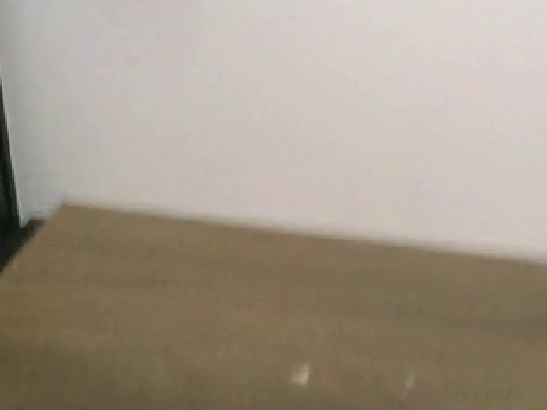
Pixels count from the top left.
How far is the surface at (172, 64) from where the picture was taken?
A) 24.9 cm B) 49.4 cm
B) 49.4 cm
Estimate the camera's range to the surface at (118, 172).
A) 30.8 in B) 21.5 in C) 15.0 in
B) 21.5 in
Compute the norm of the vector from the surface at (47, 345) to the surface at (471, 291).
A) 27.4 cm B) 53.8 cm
A) 27.4 cm
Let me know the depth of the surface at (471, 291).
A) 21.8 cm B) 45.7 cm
B) 45.7 cm
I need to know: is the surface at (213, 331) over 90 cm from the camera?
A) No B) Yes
A) No
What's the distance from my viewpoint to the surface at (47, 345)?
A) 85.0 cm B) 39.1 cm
B) 39.1 cm
